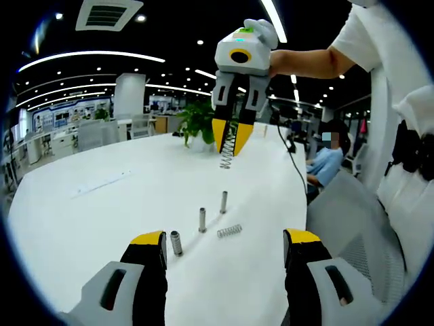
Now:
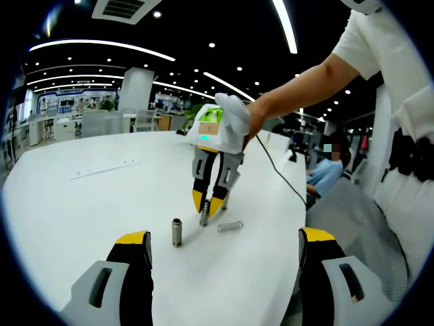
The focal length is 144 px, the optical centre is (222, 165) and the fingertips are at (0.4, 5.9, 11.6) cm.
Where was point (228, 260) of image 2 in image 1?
[228, 265]
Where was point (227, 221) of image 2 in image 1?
[226, 226]
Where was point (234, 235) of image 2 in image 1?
[234, 240]
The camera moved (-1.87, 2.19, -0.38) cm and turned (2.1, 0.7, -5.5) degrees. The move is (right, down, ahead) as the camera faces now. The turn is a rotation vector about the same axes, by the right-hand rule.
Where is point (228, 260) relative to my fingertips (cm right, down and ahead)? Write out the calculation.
In image 1: (228, 265)
Lens distortion: too large to triangulate
Depth by eye ≈ 20.4 cm
Right of the camera ≈ 0.9 cm
Down from the camera ≈ 16.0 cm
Offset = (right, down, depth) - fingertips = (0.9, 16.0, 20.4) - (0.4, 5.9, 11.6) = (0.5, 10.1, 8.8) cm
Is that point where the fingertips would close? no
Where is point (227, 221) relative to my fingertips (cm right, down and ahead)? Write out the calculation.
In image 1: (226, 226)
Lens distortion: too large to triangulate
Depth by eye ≈ 30.4 cm
Right of the camera ≈ 1.1 cm
Down from the camera ≈ 12.6 cm
Offset = (right, down, depth) - fingertips = (1.1, 12.6, 30.4) - (0.4, 5.9, 11.6) = (0.7, 6.7, 18.8) cm
Is that point where the fingertips would close? no
